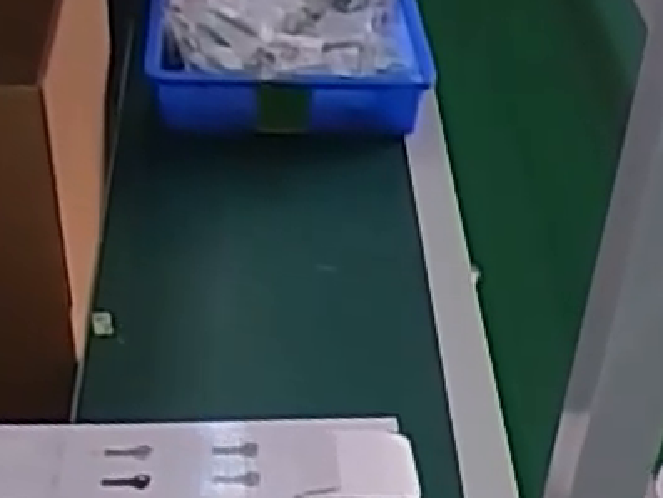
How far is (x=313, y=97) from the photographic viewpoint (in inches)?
48.44

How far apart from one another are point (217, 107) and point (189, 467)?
0.523 metres

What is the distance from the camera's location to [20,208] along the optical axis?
90.8cm

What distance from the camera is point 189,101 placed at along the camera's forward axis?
48.80 inches

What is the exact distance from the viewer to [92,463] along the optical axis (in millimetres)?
809

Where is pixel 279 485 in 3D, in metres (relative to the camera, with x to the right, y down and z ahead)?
(-0.034, 0.156, 0.801)

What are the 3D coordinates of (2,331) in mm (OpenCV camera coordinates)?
(-257, 65, 967)

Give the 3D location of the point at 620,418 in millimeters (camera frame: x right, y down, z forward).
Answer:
(198, 116, 820)

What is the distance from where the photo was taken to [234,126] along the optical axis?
1.255 meters

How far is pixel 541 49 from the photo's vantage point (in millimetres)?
1813

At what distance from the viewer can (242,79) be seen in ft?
4.069

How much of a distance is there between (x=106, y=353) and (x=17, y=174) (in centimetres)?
19.5

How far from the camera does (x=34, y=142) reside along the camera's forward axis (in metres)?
0.875

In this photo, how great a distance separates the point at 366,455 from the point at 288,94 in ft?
1.653

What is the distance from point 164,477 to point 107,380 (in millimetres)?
233

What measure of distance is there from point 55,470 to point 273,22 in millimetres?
687

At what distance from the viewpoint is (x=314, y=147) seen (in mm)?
1259
